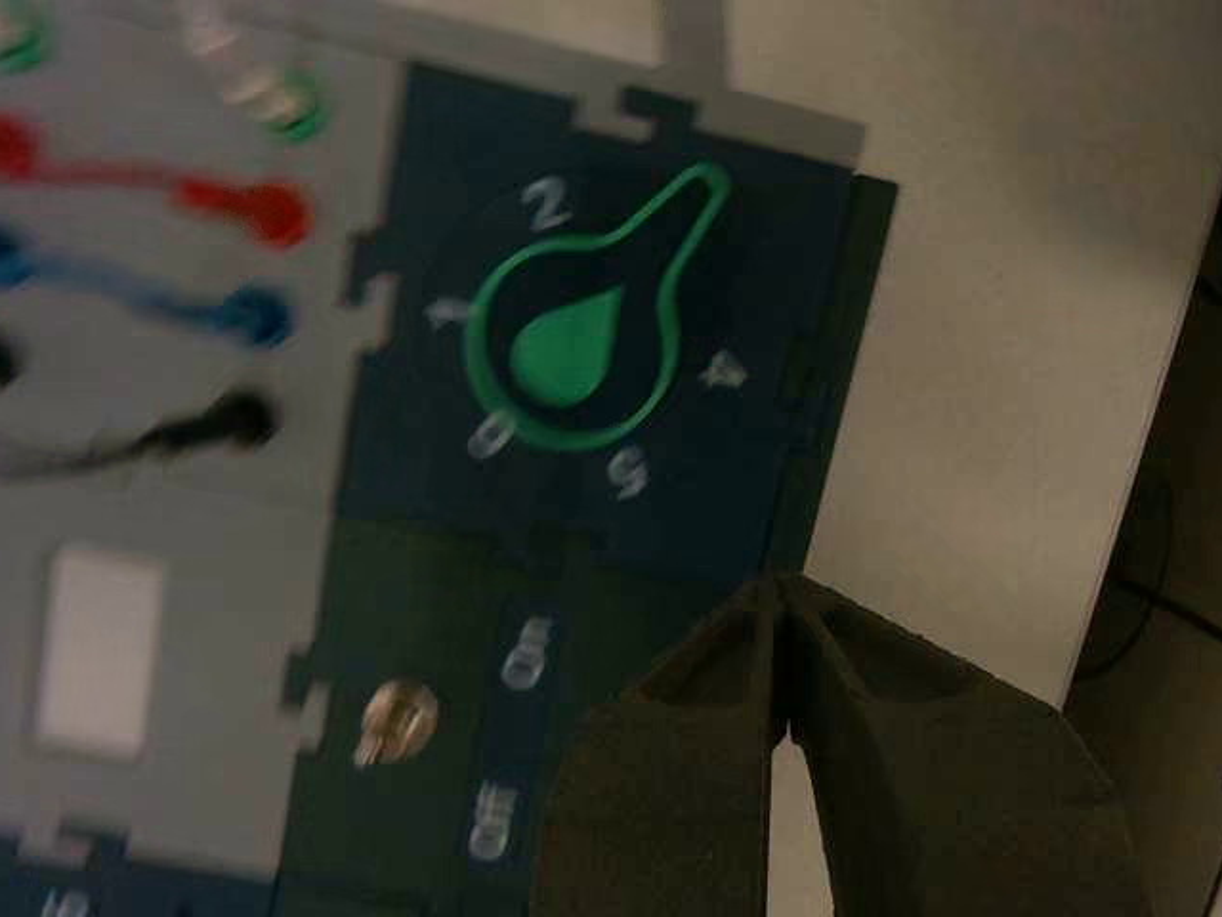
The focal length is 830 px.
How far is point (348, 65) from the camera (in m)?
0.17
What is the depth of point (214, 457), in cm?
18.5
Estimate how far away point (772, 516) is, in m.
0.19
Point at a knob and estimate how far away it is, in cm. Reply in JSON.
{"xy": [579, 342], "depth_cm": 16.3}
